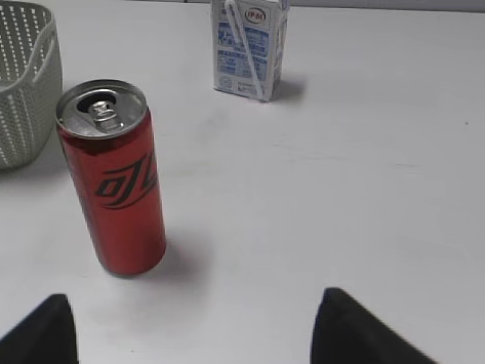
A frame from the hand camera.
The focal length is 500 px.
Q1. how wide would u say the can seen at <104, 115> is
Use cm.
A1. 5.2 centimetres.

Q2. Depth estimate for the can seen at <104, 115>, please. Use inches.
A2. 11.3 inches.

